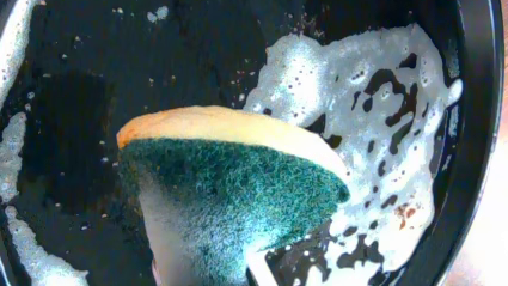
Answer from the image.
Give the depth of the sponge at pixel (232, 175) relative to the camera.
7.3cm

Let's figure out how wide the sponge at pixel (232, 175) is.
3.8cm

